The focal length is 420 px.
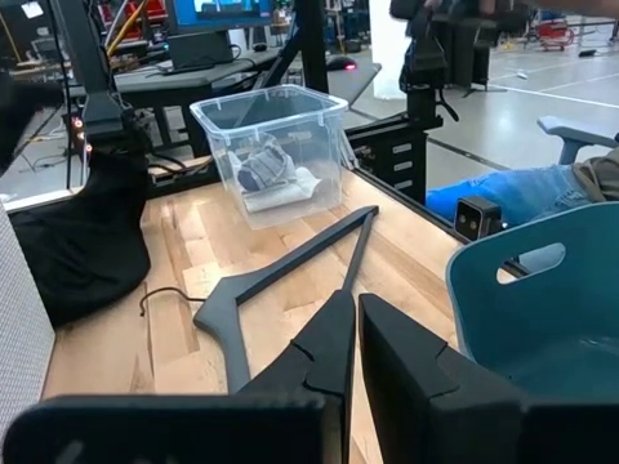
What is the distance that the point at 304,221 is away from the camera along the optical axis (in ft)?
2.00

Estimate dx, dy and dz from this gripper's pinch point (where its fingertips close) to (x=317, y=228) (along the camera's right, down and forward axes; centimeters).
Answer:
(0.0, -2.4, 47.6)

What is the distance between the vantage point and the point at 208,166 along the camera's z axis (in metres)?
0.80

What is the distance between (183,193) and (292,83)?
0.28 metres

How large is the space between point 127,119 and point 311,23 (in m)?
0.34

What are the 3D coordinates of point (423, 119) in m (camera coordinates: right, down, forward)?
(0.240, -0.237, 0.872)

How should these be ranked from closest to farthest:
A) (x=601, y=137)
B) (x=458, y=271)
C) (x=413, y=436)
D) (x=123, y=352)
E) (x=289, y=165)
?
(x=413, y=436) → (x=458, y=271) → (x=123, y=352) → (x=289, y=165) → (x=601, y=137)

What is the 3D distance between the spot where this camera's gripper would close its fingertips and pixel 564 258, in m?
0.29

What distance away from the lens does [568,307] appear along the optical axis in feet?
1.13

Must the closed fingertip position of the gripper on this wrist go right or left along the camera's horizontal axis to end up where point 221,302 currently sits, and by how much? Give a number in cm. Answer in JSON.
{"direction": "left", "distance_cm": 10.8}

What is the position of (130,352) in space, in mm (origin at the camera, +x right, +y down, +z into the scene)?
(-179, 121, 418)

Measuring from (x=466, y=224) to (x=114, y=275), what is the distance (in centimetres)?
43.3

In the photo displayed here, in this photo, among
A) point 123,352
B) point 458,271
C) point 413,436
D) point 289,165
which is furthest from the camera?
point 289,165

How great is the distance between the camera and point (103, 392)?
0.38 meters

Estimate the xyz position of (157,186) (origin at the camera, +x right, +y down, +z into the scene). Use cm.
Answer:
(-27.6, -8.4, 76.6)

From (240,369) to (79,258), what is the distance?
28.4cm

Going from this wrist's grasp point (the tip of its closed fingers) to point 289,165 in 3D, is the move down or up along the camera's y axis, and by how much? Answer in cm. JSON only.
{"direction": "up", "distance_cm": 11.0}

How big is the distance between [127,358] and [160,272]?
0.15m

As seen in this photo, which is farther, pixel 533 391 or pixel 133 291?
pixel 133 291

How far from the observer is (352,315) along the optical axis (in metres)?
0.09

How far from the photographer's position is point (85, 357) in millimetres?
420

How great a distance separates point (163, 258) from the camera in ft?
1.87

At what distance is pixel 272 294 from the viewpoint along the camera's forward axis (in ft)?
1.54

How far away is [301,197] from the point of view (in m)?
0.60

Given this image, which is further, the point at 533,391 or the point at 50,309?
the point at 50,309

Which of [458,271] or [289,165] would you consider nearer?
[458,271]

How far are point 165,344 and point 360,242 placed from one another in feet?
0.84
